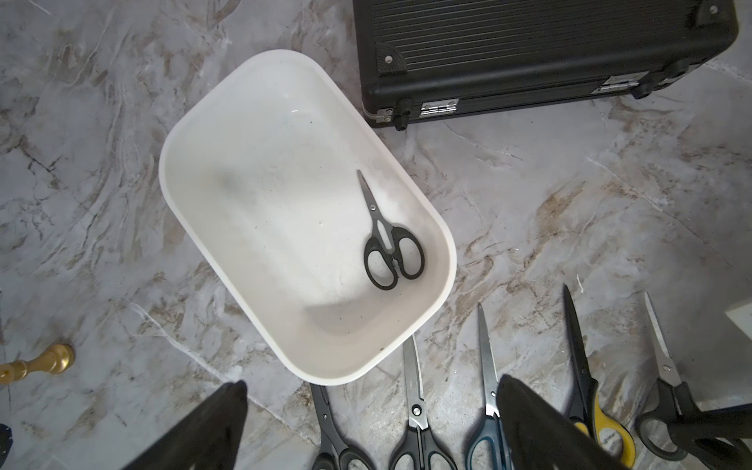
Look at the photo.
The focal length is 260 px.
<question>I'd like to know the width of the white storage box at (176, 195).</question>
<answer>164 millimeters</answer>
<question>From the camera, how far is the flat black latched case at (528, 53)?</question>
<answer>210 millimeters</answer>
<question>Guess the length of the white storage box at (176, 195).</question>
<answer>249 millimeters</answer>
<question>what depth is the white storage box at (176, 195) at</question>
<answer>219 millimeters</answer>
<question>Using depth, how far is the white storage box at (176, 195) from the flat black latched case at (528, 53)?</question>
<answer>307 millimeters</answer>
